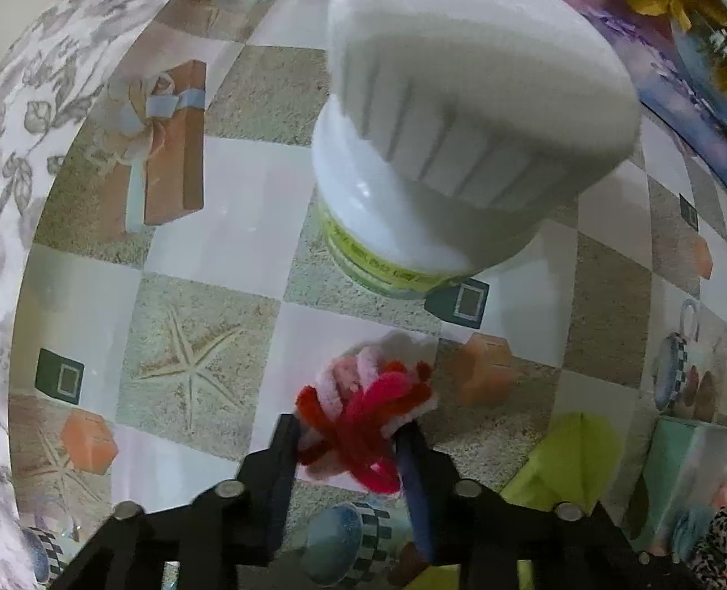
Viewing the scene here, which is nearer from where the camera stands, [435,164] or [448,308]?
[435,164]

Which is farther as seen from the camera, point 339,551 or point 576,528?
point 339,551

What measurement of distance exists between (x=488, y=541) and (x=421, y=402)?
0.053 metres

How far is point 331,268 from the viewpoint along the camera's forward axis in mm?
130

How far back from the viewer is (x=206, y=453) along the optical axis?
114mm

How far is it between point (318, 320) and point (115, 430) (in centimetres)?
9.9

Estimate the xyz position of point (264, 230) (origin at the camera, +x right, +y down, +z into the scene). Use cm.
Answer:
(-3.8, -2.6, 12.9)

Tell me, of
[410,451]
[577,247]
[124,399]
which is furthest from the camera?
[577,247]

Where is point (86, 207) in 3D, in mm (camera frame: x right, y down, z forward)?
(-118, -43, 112)

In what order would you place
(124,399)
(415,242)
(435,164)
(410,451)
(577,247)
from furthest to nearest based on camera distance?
(577,247) → (124,399) → (410,451) → (415,242) → (435,164)

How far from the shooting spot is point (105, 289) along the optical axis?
0.115 meters

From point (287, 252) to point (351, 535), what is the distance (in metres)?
0.115

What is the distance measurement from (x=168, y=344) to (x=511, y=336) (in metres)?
0.137

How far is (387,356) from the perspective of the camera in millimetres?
127

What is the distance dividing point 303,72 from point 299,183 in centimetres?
6.6

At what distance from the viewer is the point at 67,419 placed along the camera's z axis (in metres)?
0.103

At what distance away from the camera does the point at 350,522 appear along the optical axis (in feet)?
0.379

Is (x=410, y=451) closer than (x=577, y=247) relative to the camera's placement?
Yes

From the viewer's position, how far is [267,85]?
140 millimetres

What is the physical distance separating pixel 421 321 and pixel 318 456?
0.062 meters

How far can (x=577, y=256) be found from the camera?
0.140 m

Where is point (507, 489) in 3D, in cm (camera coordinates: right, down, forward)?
(6.2, 7.9, 12.0)

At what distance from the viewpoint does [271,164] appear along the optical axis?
134mm
